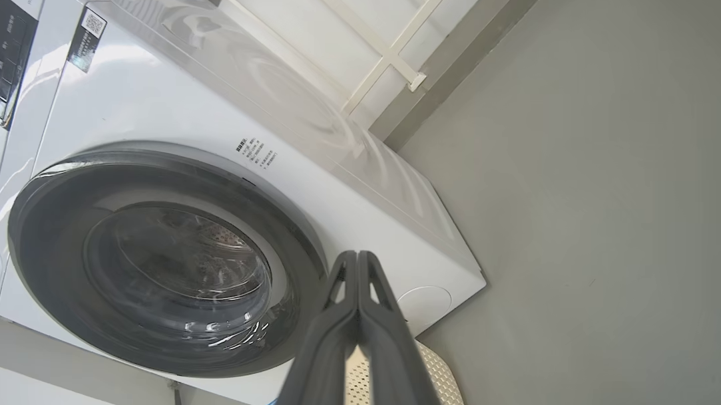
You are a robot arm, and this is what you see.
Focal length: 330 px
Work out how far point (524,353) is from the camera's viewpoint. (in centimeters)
Maybe 46.7 cm.
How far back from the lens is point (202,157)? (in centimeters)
Point (202,157) sits about 39.5 cm away.
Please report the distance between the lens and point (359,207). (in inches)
Maybe 18.3 in.
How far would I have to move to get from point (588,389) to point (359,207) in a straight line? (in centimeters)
Just about 35.4 cm.
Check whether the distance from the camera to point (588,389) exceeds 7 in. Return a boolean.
True
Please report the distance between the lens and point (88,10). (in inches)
Maybe 12.5 in.
